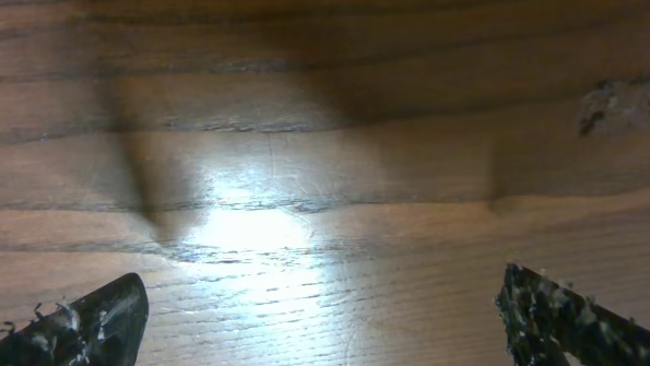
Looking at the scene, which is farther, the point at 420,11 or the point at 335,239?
the point at 335,239

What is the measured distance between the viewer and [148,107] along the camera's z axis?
92 mm

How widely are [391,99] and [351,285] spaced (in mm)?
66

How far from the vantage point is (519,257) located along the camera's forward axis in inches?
5.03

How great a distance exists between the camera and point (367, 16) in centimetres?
8.8

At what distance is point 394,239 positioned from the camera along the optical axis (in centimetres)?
11.9

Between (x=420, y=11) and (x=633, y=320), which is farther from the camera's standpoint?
(x=633, y=320)

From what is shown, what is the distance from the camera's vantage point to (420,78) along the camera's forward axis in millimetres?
96

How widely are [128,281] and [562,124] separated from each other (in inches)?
5.10

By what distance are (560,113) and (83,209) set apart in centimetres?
14.4

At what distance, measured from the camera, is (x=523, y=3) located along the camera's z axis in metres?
0.091

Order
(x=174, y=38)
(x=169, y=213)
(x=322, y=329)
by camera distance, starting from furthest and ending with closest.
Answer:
(x=322, y=329) > (x=169, y=213) > (x=174, y=38)

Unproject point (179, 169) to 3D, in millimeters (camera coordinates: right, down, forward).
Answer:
(-42, -4, 101)

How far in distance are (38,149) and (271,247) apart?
0.071 meters

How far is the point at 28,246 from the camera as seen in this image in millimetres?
106

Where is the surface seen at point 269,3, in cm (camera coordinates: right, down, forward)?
(-1.3, -4.3, 8.5)

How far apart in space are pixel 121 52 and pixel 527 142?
0.379ft

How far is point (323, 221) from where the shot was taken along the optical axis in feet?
0.371

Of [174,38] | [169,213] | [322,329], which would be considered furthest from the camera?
[322,329]

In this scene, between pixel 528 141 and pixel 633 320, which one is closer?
pixel 528 141

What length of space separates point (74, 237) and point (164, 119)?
5.0cm

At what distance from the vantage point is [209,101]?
9.3cm

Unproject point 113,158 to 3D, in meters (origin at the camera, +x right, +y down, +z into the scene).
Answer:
(-0.059, -0.007, 0.097)
